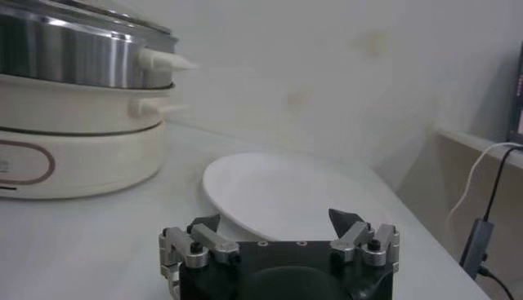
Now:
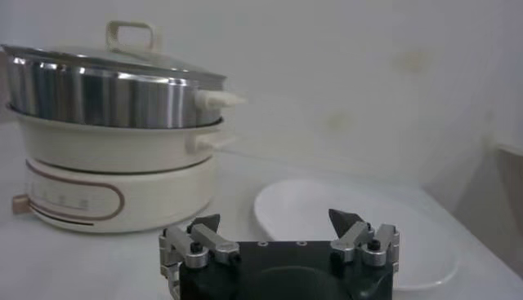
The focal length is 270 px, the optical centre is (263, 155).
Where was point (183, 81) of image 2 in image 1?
[128, 37]
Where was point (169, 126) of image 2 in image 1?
[111, 85]
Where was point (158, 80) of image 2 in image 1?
[98, 32]
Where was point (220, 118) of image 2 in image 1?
[171, 83]
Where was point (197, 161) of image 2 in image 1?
[144, 126]
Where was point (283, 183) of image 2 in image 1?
[237, 158]
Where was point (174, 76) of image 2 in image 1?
[117, 29]
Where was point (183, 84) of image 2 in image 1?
[128, 40]
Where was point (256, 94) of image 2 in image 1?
[215, 67]
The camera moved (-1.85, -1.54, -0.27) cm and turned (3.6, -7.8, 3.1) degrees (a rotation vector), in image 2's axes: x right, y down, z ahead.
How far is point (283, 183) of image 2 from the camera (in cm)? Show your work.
Same point in image 1: (237, 158)
Lens distortion: small
Without the rotation = (237, 158) rotated by (-3.6, 7.8, -3.1) degrees = (274, 175)
Parallax in x = 274 − 283 = -9 px, too small to triangulate
Depth ≈ 54.6 cm
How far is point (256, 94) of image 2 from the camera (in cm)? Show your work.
Same point in image 1: (215, 67)
Lens distortion: small
Without the rotation = (215, 67) rotated by (-3.6, 7.8, -3.1) degrees = (249, 88)
Parallax in x = 249 − 256 = -7 px, too small to triangulate
Depth ≈ 73.7 cm
